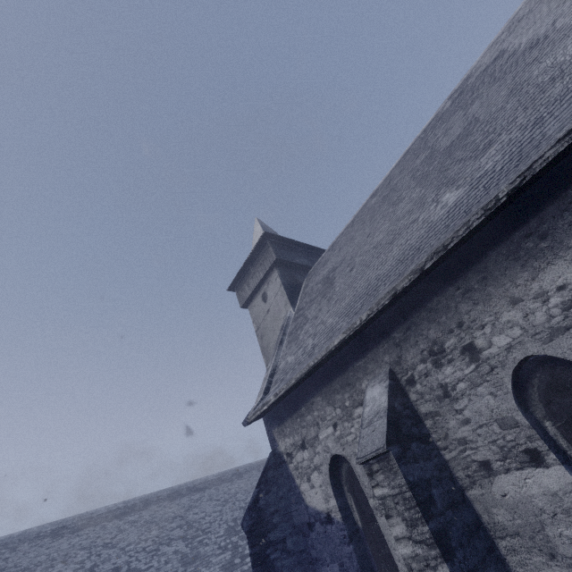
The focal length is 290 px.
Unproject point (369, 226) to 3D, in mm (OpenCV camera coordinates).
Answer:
(2769, -1969, 9477)

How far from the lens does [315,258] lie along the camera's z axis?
1577cm

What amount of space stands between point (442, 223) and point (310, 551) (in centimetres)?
784

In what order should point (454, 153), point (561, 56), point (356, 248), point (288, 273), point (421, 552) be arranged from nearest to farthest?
point (421, 552) → point (561, 56) → point (454, 153) → point (356, 248) → point (288, 273)

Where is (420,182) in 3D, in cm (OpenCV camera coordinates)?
(357, -274, 759)

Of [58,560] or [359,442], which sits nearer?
[359,442]

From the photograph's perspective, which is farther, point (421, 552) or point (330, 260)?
point (330, 260)

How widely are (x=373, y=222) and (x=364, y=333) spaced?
457 cm

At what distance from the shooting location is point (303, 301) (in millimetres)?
11828

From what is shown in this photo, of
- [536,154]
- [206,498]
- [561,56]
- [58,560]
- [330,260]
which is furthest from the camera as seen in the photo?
[206,498]

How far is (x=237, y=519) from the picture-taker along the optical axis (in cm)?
1953

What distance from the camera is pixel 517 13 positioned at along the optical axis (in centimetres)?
809

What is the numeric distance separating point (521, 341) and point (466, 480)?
7.48ft

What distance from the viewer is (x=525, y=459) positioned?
387cm

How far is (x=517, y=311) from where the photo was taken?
4.12m

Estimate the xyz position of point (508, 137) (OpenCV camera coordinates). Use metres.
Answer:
(3.92, -2.63, 5.05)

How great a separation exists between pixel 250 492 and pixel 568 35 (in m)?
28.1

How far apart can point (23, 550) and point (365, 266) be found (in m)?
24.0

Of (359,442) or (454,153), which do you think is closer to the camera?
(359,442)

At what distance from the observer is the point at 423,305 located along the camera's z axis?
5.23m

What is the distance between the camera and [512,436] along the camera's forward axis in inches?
158

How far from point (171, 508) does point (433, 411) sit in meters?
23.0

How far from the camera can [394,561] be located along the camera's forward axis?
17.8 ft
